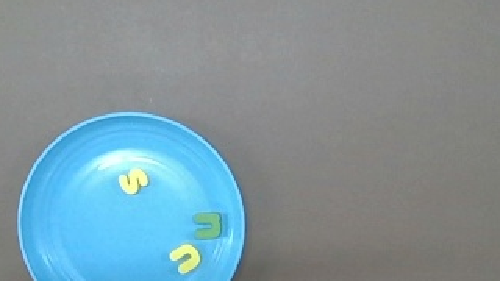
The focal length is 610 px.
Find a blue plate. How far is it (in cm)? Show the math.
Position in the image: (132, 208)
Opposite edges: (19, 224), (244, 224)
Apparent size = 244 - 19 = 225 px
True size ≈ 19.6 cm
Distance from the camera = focal length · true size / apparent size = 610 · 19.6 / 225 = 53.1 cm
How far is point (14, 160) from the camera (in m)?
0.544
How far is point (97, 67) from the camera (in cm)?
53.3
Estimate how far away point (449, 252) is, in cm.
55.5
